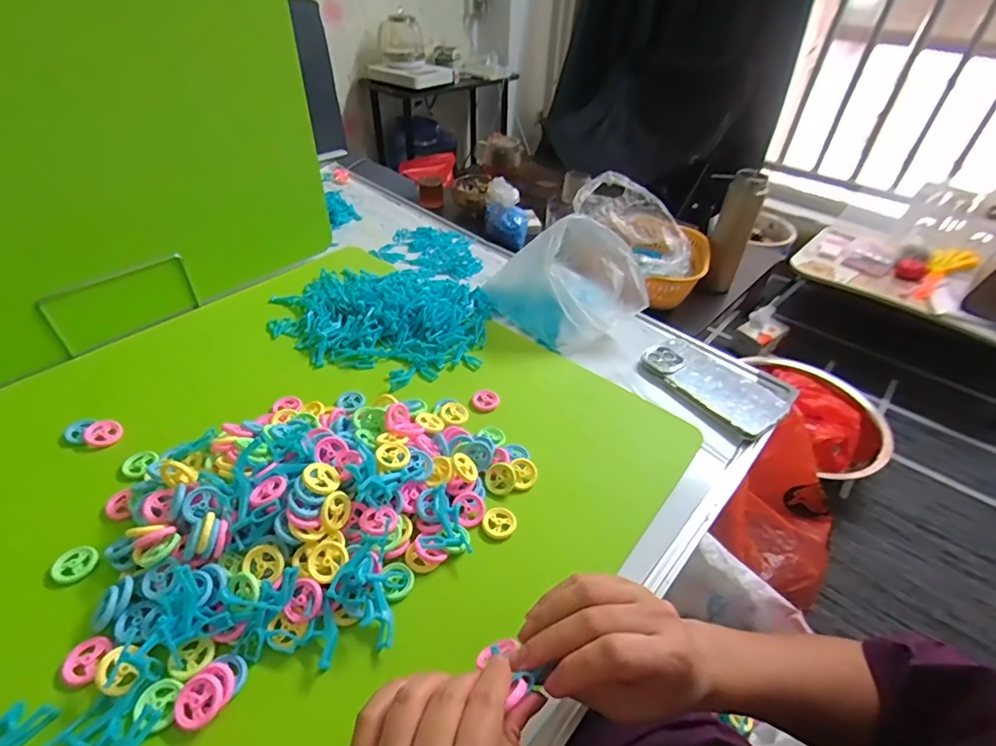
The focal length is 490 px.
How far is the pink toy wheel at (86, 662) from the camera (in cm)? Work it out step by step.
Opposite edges: (100, 635), (70, 687)
True size across the line of sight ≈ 4.2 cm
Apparent size = sqrt((100 - 70)^2 + (687 - 635)^2) = 60 px
Depth = focal length * true size / apparent size = 490 * 4.2 / 60 = 34.3 cm
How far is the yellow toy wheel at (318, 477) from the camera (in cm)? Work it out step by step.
Opposite edges: (301, 479), (340, 479)
True size across the line of sight ≈ 3.2 cm
Apparent size = 340 - 301 = 39 px
Depth = focal length * true size / apparent size = 490 * 3.2 / 39 = 40.2 cm
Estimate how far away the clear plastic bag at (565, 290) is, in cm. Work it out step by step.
Opposite edges: (508, 322), (628, 245)
True size across the line of sight ≈ 19.0 cm
Apparent size = sqrt((628 - 508)^2 + (322 - 245)^2) = 143 px
Depth = focal length * true size / apparent size = 490 * 19.0 / 143 = 65.1 cm
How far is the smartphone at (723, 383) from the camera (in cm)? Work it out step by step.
Opposite edges: (656, 344), (776, 423)
True size across the line of sight ≈ 17.5 cm
Apparent size = sqrt((776 - 656)^2 + (423 - 344)^2) = 144 px
Depth = focal length * true size / apparent size = 490 * 17.5 / 144 = 59.5 cm
